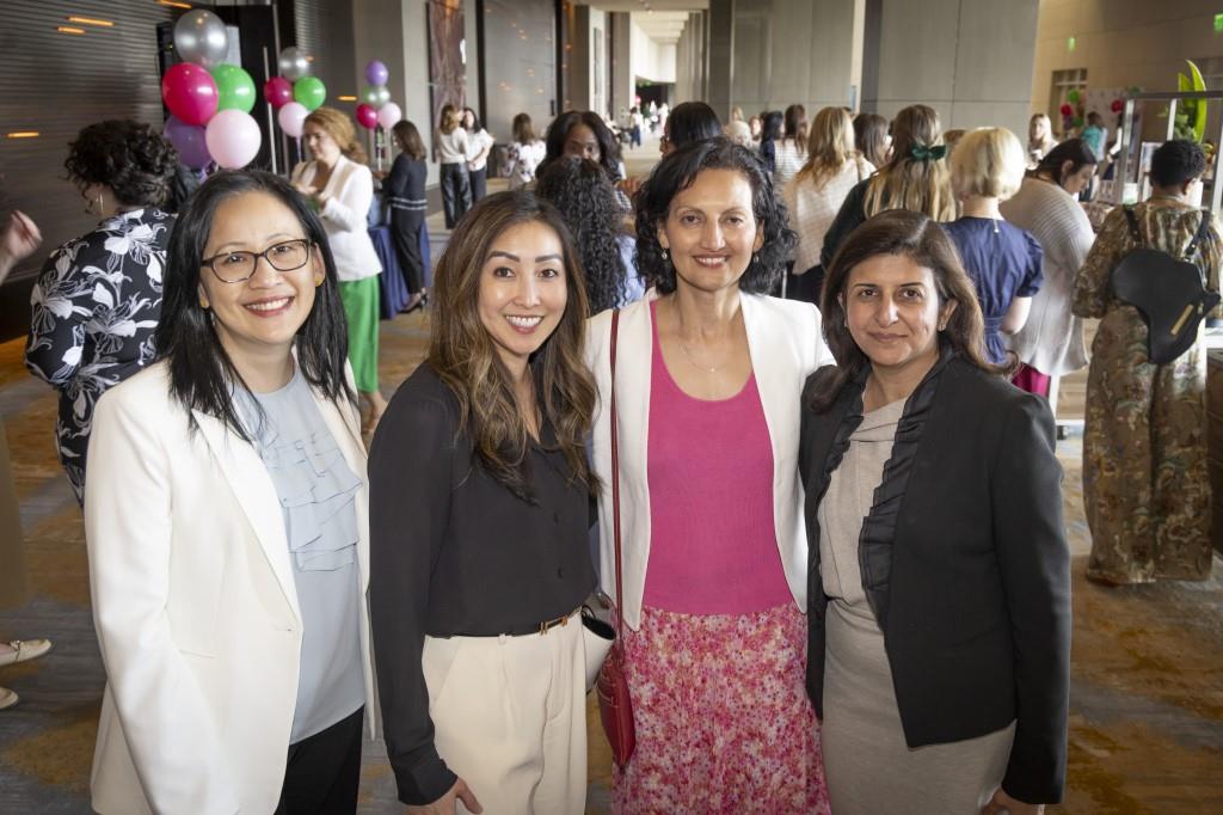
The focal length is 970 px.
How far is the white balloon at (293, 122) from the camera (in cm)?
868.8
